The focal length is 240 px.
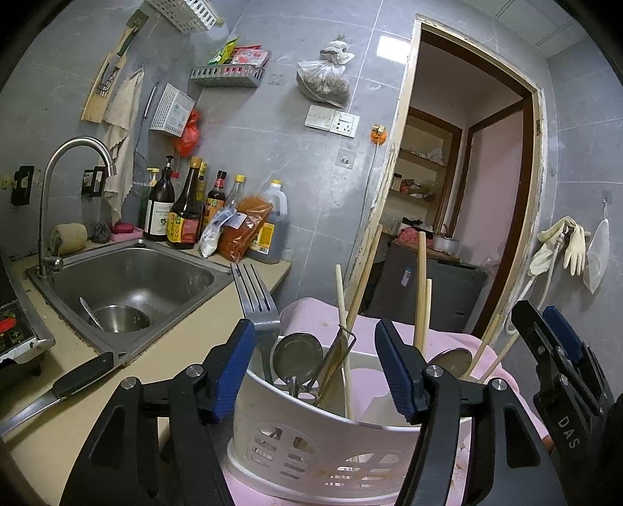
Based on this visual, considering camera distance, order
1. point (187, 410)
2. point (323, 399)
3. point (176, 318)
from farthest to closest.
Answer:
point (176, 318)
point (323, 399)
point (187, 410)

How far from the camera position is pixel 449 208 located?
182.1 centimetres

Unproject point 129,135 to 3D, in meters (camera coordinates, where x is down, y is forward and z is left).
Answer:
(-0.333, 0.420, 0.482)

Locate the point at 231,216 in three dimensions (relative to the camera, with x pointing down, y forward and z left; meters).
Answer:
(-0.134, 0.665, 0.238)

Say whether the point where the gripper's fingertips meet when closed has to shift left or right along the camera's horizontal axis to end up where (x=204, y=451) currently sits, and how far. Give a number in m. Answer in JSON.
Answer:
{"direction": "left", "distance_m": 0.027}

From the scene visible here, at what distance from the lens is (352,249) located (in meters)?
0.793

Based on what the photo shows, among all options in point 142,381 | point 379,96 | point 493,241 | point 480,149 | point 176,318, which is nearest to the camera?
point 142,381

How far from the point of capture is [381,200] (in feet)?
2.477

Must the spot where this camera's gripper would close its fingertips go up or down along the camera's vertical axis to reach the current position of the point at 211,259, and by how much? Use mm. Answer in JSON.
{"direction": "up", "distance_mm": 42}

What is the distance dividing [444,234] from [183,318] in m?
2.052

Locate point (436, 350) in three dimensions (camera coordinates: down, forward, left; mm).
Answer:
(181, 423, -255)

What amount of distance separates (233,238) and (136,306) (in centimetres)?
34.0

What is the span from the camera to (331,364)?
153 millimetres

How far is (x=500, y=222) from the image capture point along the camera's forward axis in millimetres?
1120

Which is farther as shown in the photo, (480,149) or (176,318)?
(480,149)

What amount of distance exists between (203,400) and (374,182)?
781 millimetres

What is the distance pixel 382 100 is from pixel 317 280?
0.683 meters

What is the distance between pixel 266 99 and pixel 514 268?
121.6cm

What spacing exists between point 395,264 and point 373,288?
0.365 metres

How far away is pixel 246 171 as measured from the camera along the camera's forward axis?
75.6 cm

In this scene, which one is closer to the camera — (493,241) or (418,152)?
(493,241)

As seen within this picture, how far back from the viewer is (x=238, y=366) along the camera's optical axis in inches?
3.48

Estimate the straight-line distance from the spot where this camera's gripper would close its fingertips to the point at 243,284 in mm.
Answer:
66

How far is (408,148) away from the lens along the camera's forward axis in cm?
190.2

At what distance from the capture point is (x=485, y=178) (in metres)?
1.337

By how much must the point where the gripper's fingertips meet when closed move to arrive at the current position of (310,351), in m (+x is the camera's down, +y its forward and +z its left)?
(0.024, 0.021, 0.001)

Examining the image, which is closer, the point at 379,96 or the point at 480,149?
the point at 379,96
